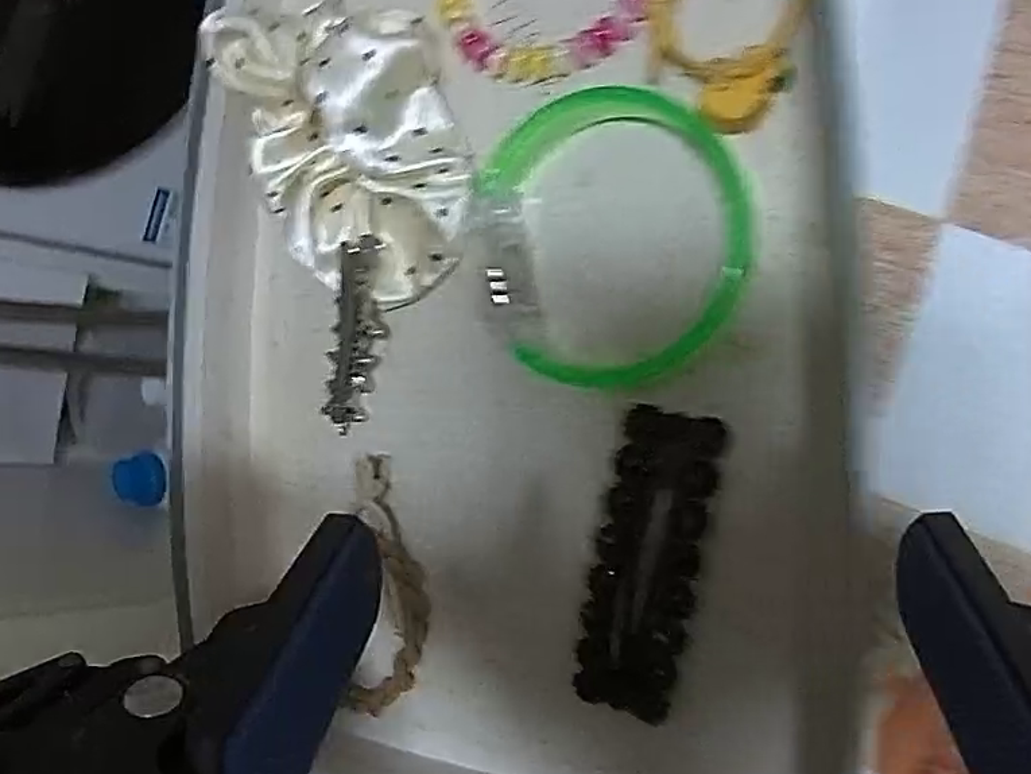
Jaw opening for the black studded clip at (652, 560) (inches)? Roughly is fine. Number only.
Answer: 1
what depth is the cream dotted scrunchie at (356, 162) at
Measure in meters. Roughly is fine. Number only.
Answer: 0.22
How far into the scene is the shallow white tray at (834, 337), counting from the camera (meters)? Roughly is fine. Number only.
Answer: 0.19
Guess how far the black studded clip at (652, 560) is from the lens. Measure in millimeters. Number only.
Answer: 198
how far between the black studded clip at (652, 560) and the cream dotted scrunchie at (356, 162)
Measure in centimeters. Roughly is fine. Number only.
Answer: 13
